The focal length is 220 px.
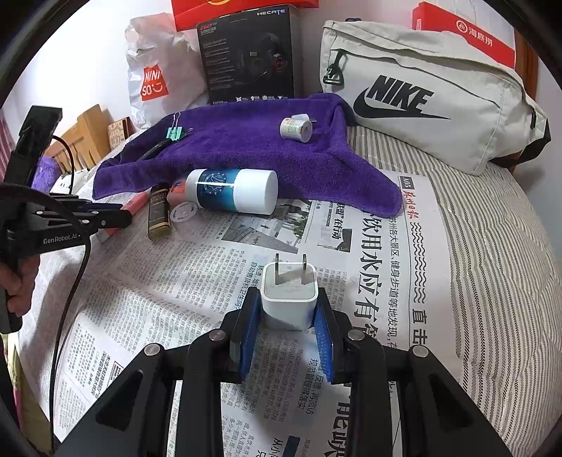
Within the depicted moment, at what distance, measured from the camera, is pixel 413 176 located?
18.6 centimetres

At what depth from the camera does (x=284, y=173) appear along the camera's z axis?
0.173 metres

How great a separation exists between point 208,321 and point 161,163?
17.1 cm

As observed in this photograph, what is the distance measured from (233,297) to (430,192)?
7.62 inches

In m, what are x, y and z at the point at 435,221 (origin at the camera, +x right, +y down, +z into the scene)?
(0.126, -0.015, 0.150)

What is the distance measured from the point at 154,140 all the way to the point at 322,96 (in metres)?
0.298

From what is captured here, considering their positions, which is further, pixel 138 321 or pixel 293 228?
pixel 293 228

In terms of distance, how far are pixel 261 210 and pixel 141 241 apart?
11.6cm

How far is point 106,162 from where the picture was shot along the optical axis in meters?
0.226

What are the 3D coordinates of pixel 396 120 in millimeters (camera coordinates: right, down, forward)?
(155, -166, 239)

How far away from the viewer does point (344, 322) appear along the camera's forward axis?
0.087 meters

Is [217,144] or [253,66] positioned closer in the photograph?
[217,144]

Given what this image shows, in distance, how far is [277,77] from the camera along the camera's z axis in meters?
0.348

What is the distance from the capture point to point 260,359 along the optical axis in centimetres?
9.9

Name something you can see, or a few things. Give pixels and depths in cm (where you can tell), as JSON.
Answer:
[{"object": "black headset box", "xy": [246, 56], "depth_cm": 31.9}, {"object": "white plug adapter", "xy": [289, 297], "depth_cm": 9.9}, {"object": "newspaper", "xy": [197, 281], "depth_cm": 13.7}, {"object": "Miniso bag", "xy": [155, 77], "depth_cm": 30.3}, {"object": "striped bed cover", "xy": [492, 246]}, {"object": "Nike bag", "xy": [429, 95], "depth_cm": 18.5}]

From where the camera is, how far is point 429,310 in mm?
109

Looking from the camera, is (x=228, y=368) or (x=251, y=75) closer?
(x=228, y=368)

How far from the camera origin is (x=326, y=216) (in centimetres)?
17.0
